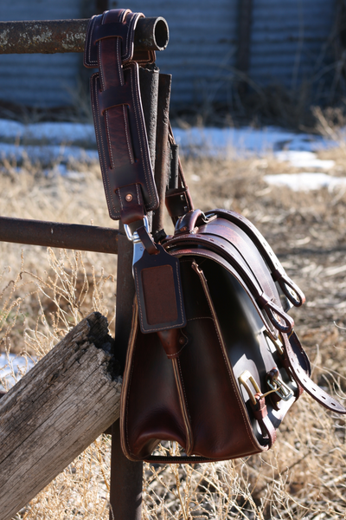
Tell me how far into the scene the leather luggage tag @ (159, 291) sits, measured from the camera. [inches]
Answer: It's 42.2in away.
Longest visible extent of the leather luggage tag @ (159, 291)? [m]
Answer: Around 0.120m, longest side.
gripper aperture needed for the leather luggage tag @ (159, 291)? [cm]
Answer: It's about 6.3cm across.
